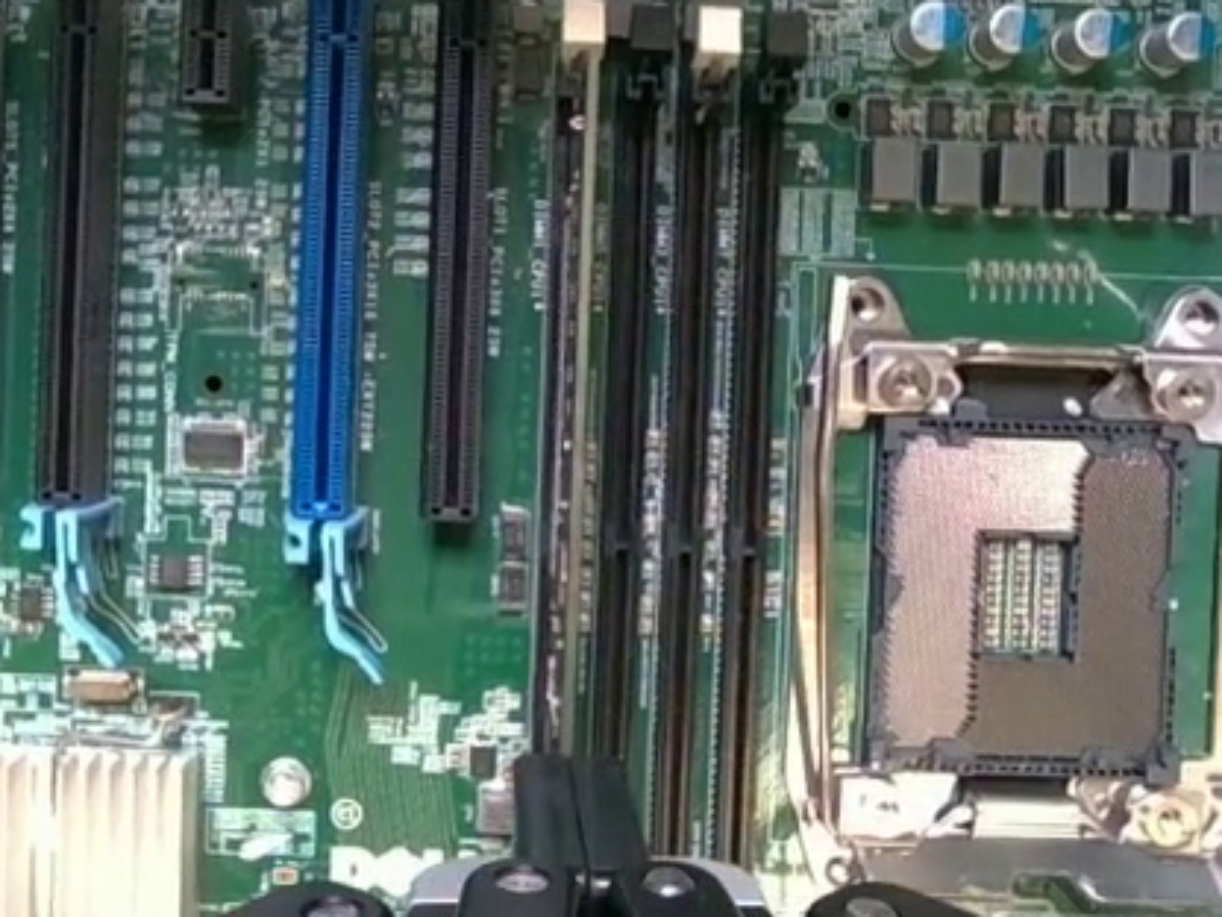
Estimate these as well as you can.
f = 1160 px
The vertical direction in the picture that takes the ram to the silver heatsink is down.
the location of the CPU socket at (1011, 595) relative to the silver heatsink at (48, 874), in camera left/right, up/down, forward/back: 15.9 cm right, 4.4 cm up and 0.6 cm forward
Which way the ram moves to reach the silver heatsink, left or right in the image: left.
